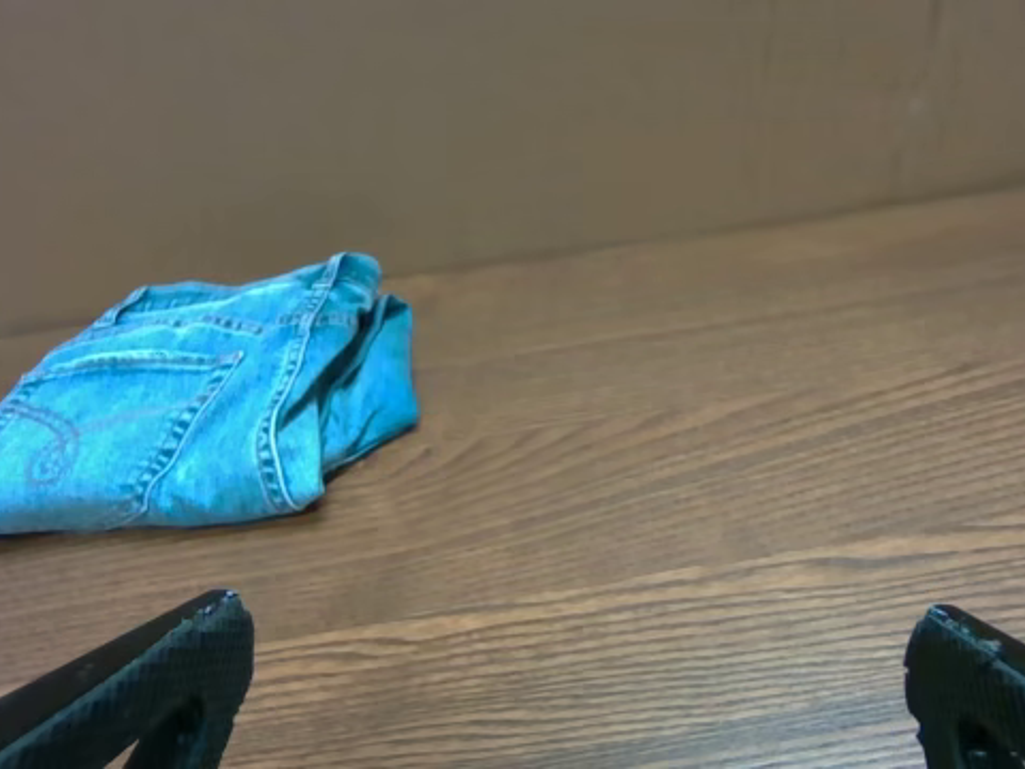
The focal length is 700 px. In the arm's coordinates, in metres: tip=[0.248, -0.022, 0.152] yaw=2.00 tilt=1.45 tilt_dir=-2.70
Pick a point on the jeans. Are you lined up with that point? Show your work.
Jeans: at (154, 406)
Going straight down, the gripper lands: below the picture
Gap right in the picture: about -0.253 m
Gap up in the picture: about 0.253 m
Picture right, in the arm's axes = (cos(yaw), sin(yaw)) = (cos(2.00), sin(2.00)) = (-0.416, 0.909)
Picture up, in the arm's axes = (-sin(yaw), cos(yaw)) = (-0.909, -0.416)
Move = gap right * picture right + gap up * picture up = -0.253 * (-0.416, 0.909) + 0.253 * (-0.909, -0.416) = (-0.125, -0.335) m
Target = tip + move = (0.248, -0.022) + (-0.125, -0.335) = (0.123, -0.357) m
Length of the move = sqrt((-0.125)^2 + (-0.335)^2) = 0.358 m
Lined up (within 0.02 m)? 0.358 >= 0.02, so no
